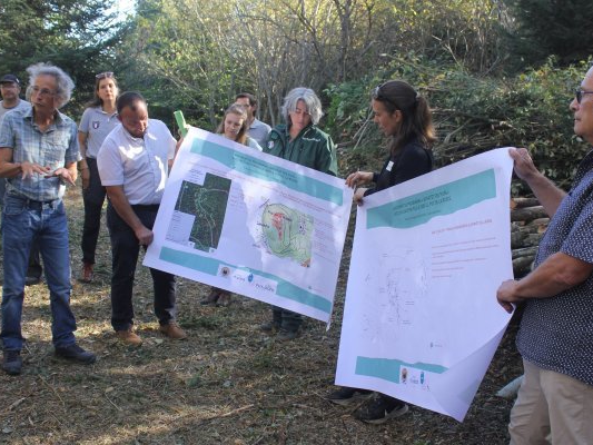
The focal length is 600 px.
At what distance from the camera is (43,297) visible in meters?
6.06

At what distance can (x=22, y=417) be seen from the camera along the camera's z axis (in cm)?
375

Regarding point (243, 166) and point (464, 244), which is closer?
point (464, 244)

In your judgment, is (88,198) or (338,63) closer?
(88,198)

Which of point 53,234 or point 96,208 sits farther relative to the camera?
point 96,208

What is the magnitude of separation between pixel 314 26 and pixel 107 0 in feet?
15.2

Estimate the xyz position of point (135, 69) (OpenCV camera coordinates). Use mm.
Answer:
(-4693, -4452, 17589)

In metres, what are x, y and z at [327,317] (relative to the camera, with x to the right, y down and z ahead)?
(0.21, 0.64, 4.06)

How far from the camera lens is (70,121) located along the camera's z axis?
459 cm

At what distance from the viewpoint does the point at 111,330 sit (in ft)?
17.4

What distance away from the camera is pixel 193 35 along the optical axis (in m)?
16.4

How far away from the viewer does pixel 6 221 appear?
4263 mm

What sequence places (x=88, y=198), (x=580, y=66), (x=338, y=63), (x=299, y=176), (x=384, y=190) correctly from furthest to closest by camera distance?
1. (x=338, y=63)
2. (x=580, y=66)
3. (x=88, y=198)
4. (x=299, y=176)
5. (x=384, y=190)

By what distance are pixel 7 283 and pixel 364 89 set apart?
730 cm

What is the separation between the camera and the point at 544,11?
1050cm

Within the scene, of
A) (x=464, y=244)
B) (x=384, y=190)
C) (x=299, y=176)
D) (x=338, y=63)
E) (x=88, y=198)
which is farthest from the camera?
(x=338, y=63)

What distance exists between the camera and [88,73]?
12741 mm

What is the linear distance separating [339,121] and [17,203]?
7014 millimetres

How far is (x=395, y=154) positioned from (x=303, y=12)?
30.2ft

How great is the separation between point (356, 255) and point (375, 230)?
0.71ft

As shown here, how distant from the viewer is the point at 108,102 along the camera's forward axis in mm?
6478

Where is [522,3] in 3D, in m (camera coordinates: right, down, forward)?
(4.06, -3.93, 10.78)

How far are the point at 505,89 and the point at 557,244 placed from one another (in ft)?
19.9
